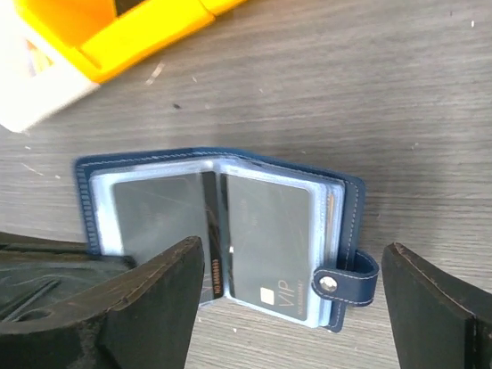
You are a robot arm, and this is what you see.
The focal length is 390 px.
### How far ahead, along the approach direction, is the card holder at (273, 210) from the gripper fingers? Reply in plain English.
About 4.6 centimeters along the axis.

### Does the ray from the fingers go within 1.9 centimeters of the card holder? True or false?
False

